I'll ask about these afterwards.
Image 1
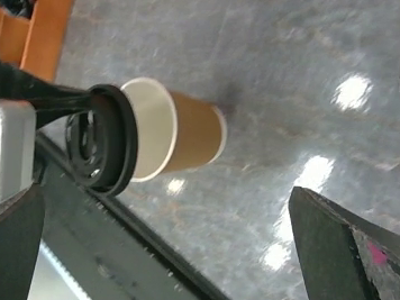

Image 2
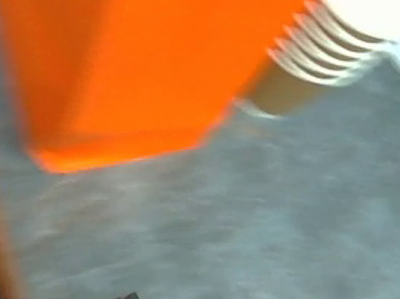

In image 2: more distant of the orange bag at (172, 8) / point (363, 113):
point (363, 113)
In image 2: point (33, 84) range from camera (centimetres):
37
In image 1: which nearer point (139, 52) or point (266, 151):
point (266, 151)
